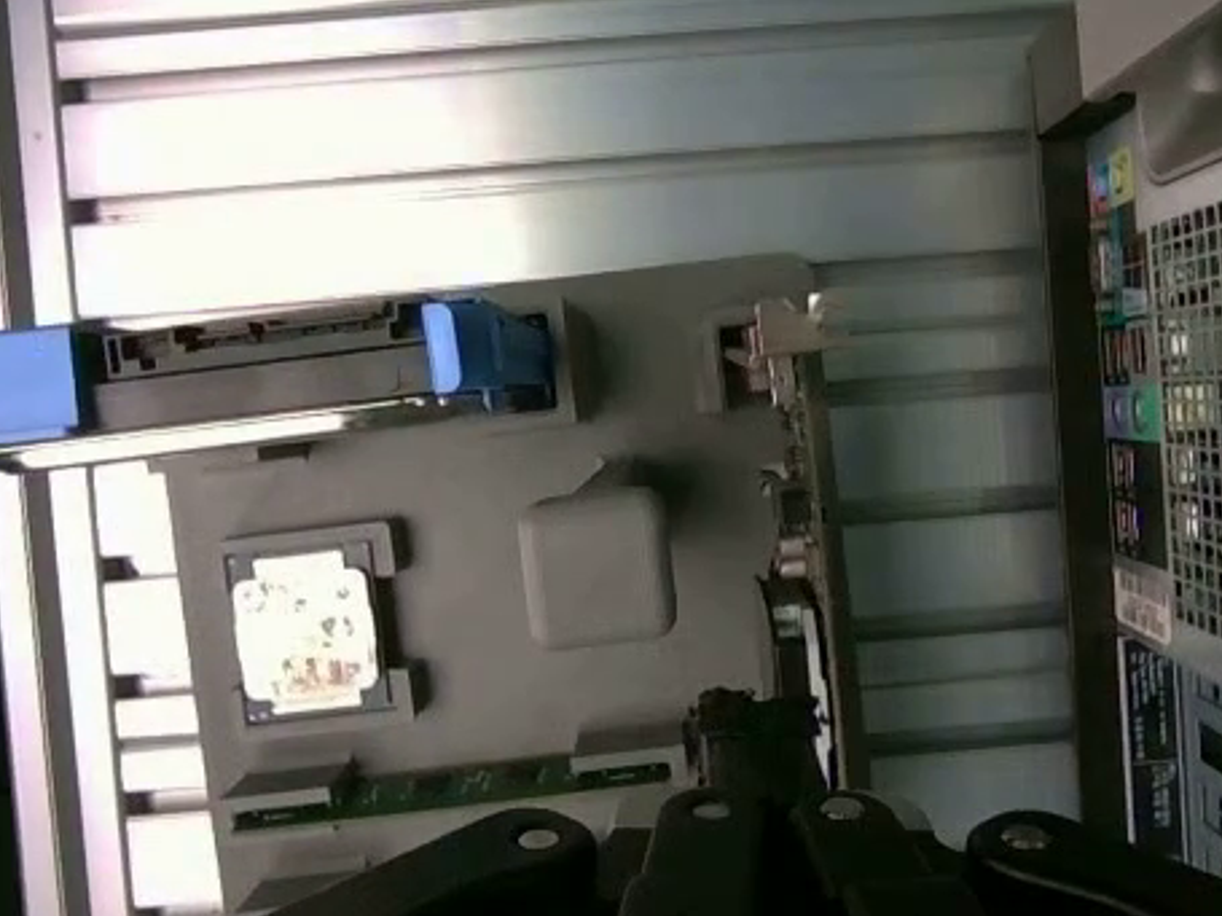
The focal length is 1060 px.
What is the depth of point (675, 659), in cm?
35.2
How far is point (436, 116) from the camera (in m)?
0.353
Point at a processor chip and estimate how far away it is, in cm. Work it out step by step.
Pixel: (302, 608)
Opposite edges: (297, 554), (313, 709)
Size in the image = √((313 - 297)² + (709 - 554)²) = 156 px
True size ≈ 5.0 cm
Distance from the camera = focal length · true size / size in the image = 1060 · 5.0 / 156 = 34.0 cm
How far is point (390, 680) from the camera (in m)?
0.339
